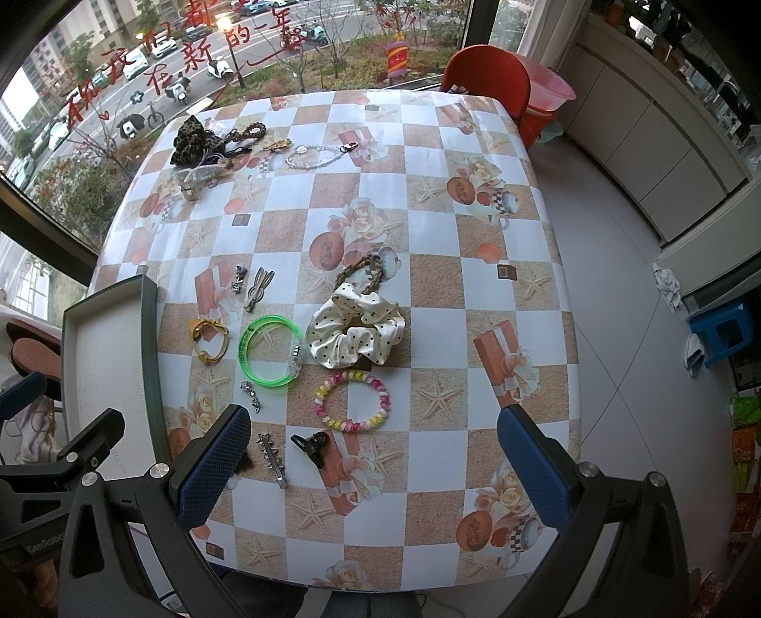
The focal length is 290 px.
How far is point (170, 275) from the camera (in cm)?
33.1
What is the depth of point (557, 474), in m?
0.06
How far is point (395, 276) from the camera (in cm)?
32.9
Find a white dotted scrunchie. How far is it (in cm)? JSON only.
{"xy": [334, 348], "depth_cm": 28.5}
